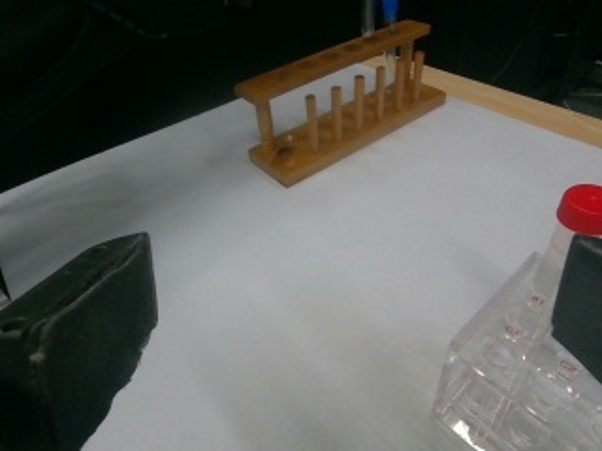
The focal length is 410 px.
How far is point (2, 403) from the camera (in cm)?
5.5
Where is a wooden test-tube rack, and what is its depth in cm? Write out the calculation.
Location: (290, 155)
Edges: (324, 52), (360, 145)
Apparent size = sqrt((360 - 324)**2 + (145 - 52)**2) = 100 px
Physical size ~ 9.9 cm
Depth = focal length * physical size / apparent size = 410 * 9.9 / 100 = 40.6 cm
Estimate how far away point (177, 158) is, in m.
0.453
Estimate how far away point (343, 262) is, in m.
0.319
